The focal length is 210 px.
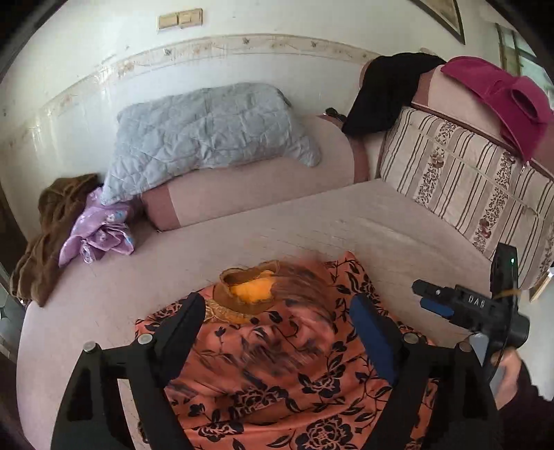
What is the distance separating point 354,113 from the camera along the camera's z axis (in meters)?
0.660

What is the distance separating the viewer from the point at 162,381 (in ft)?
0.179

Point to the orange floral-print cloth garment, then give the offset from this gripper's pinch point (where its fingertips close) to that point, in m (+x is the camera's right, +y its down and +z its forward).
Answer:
(277,363), offset (0.002, 0.150, 0.141)

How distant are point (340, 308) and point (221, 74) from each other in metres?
0.851

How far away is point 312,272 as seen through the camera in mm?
403

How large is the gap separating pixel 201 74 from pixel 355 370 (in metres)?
0.961

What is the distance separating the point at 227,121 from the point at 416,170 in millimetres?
632

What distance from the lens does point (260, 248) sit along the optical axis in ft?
1.608

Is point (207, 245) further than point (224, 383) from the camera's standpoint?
Yes

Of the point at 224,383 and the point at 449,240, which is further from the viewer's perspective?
the point at 449,240

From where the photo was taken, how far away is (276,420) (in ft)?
0.678

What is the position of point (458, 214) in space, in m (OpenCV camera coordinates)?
(0.586, -0.075, 0.493)

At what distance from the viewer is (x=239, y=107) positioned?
0.532 metres

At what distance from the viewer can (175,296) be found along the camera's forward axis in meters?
0.384

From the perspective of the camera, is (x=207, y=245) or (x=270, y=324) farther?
(x=207, y=245)

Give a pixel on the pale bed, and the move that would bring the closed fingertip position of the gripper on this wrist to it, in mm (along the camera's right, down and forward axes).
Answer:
(398, 222), offset (360, -81, 420)

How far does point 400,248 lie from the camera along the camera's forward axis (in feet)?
1.531

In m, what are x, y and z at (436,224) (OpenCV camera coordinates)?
(0.513, -0.044, 0.540)

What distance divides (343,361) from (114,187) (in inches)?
24.97
